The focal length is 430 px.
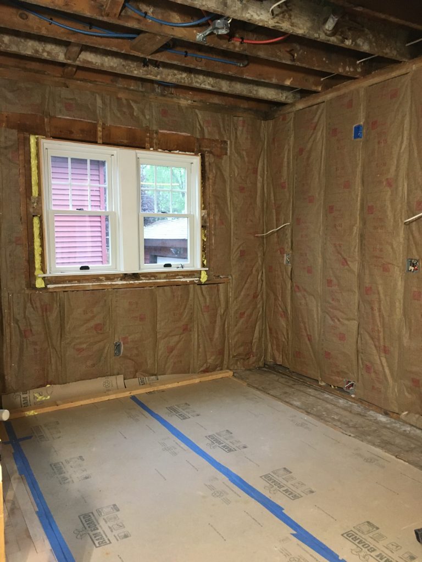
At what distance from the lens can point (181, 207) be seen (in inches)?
180

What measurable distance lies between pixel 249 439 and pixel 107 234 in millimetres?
2314

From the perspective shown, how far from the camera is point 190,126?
4449 millimetres

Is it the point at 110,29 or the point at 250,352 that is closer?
the point at 110,29

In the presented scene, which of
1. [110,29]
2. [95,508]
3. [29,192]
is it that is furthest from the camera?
[29,192]

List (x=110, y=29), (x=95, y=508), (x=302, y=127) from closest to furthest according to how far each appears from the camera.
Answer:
(x=95, y=508) < (x=110, y=29) < (x=302, y=127)

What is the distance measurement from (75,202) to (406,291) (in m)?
3.02

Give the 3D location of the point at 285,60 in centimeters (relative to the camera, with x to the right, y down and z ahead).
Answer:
(58, -172, 331)

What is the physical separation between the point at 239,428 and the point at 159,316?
1.50m

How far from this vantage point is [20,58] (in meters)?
3.52

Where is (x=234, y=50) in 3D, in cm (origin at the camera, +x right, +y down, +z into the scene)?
(17, -168, 311)

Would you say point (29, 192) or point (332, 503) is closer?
point (332, 503)

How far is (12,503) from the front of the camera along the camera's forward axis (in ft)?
8.00

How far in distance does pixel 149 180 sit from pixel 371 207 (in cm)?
215

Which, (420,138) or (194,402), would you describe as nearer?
(420,138)

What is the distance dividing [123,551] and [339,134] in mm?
3687

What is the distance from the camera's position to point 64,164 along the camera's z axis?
3.93 meters

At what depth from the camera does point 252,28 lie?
3100mm

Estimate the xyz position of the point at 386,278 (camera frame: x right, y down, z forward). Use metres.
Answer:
(1.49, -0.02, 3.62)

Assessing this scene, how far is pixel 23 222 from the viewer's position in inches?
146

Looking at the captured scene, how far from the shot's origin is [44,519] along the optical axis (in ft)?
7.57

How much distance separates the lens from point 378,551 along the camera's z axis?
2053 mm

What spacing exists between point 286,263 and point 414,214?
159cm
